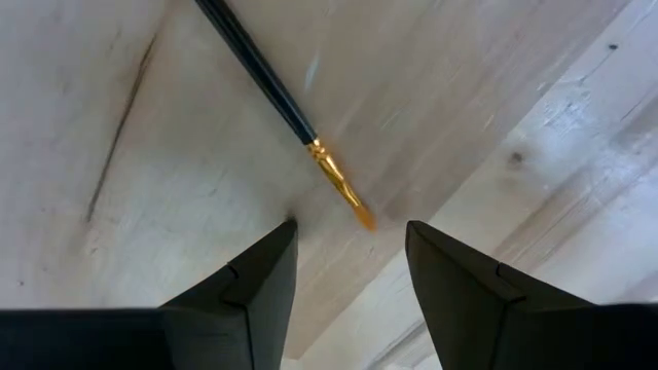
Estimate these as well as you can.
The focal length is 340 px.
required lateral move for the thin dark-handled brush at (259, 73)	Left
